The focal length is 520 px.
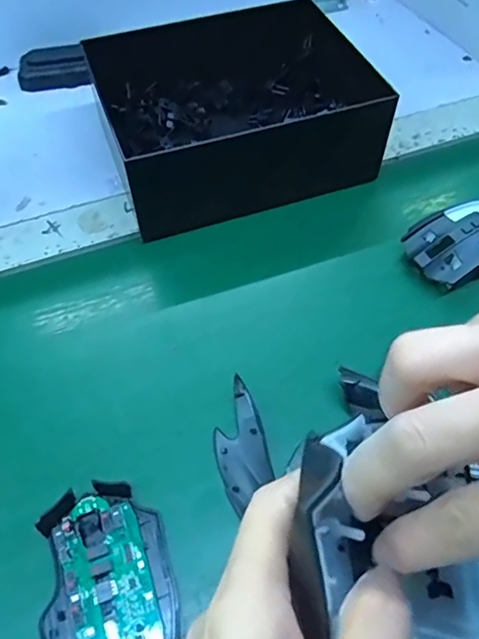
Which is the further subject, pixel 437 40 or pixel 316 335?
pixel 437 40

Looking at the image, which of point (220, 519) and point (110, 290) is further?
point (110, 290)

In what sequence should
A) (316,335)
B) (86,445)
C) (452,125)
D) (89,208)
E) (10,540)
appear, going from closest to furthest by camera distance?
(10,540), (86,445), (316,335), (89,208), (452,125)

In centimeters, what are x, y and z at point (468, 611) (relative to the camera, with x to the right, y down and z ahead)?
(7.9, 10.1, 18.1)

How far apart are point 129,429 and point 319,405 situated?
133 mm

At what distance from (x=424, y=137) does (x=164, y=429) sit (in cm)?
38.7

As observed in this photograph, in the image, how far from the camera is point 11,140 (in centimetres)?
52.8

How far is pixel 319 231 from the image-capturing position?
1.539 ft

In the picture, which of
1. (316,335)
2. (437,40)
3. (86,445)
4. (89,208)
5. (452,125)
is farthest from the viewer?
(437,40)

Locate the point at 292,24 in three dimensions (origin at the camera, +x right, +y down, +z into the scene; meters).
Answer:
(0.052, -0.294, 0.518)

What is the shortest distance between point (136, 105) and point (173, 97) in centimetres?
3.8

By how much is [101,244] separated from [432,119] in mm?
357

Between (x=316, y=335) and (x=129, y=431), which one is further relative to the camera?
(x=316, y=335)

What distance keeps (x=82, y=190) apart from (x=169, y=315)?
0.558 ft

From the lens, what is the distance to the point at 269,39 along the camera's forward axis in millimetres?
527

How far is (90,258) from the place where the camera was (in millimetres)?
437

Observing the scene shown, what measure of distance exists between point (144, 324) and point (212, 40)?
1.024 ft

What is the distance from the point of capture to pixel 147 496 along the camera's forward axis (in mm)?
330

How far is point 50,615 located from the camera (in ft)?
0.968

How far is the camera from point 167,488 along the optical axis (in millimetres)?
334

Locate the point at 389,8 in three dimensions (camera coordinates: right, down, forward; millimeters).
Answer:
(189, -391, 653)

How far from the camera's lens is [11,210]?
0.472 meters

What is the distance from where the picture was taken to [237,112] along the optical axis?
1.759 ft
